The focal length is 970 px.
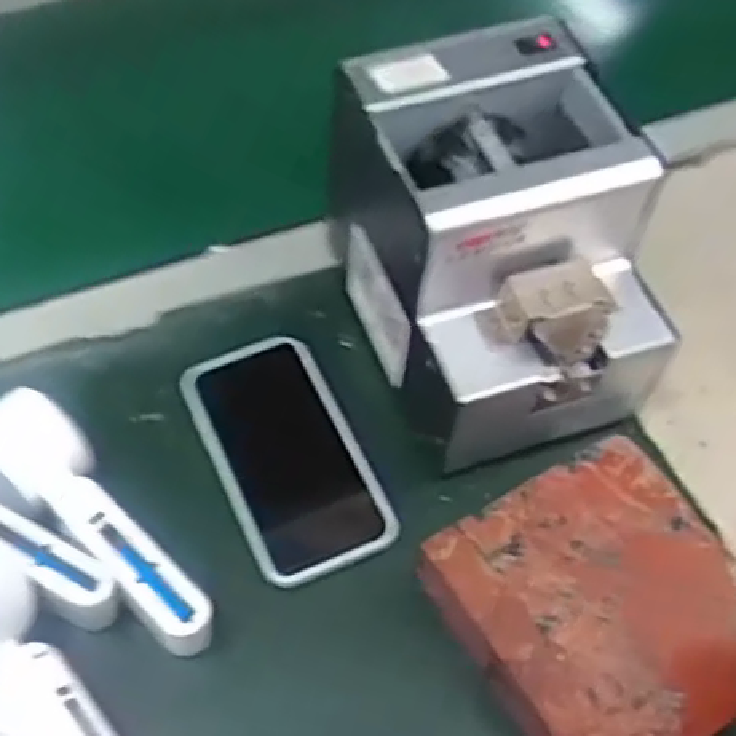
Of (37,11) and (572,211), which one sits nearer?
(572,211)

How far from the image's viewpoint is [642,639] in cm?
45.1

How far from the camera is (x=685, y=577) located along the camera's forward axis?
47.2 cm

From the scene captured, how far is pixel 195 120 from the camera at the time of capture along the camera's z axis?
97.0 cm

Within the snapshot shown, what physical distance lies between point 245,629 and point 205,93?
0.603 metres

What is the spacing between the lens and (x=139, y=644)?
18.61 inches

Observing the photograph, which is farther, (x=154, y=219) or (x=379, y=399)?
(x=154, y=219)

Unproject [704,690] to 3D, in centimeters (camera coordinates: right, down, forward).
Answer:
(15.2, 14.6, 44.0)

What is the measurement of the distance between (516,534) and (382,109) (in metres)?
0.219

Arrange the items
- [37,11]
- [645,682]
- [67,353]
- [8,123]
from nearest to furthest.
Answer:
[645,682] < [67,353] < [37,11] < [8,123]

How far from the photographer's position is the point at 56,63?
88.9 centimetres

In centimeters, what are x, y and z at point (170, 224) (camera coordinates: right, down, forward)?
(-22.5, -16.2, 110.5)

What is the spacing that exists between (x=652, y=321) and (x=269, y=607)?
0.804ft

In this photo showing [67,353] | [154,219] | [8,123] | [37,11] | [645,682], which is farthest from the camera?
[154,219]

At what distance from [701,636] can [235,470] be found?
24.7 cm

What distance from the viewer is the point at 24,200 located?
104.4 centimetres

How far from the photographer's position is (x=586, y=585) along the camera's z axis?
1.527 feet

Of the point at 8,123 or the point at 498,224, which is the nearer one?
the point at 498,224

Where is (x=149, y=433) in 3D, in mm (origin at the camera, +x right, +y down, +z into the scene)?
(-124, 37, 543)

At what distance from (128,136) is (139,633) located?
2.107 feet

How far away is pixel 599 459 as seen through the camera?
1.651ft

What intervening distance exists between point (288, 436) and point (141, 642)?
13.8 cm

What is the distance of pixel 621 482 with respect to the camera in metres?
0.498
